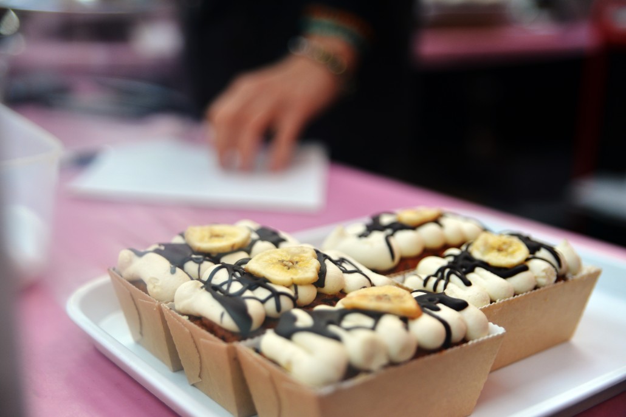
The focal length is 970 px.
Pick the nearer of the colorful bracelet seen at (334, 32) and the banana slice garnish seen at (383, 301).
banana slice garnish
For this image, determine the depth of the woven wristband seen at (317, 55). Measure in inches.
34.2
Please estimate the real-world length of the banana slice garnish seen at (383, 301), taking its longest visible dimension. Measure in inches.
1.3
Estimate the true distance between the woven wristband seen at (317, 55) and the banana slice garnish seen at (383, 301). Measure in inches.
18.5
